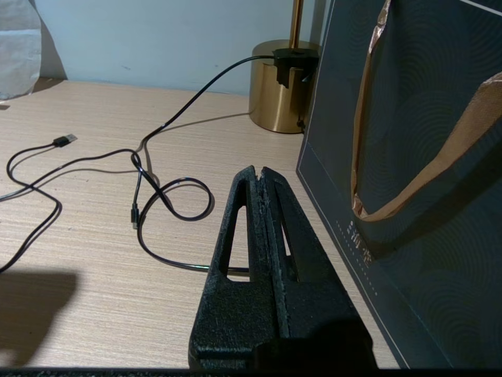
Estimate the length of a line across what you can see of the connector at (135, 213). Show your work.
True size ≈ 3.3 cm
Edge pixels: (135, 202), (135, 229)
Apparent size = 229 - 202 = 27 px
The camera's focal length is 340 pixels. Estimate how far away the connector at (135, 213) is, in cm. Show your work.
Distance from the camera = focal length · true size / apparent size = 340 · 3.3 / 27 = 41.6 cm
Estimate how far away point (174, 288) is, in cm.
33.3
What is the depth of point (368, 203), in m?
0.30
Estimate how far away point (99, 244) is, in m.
0.37
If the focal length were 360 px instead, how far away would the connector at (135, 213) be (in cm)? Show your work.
Distance from the camera = focal length · true size / apparent size = 360 · 3.3 / 27 = 44.0 cm
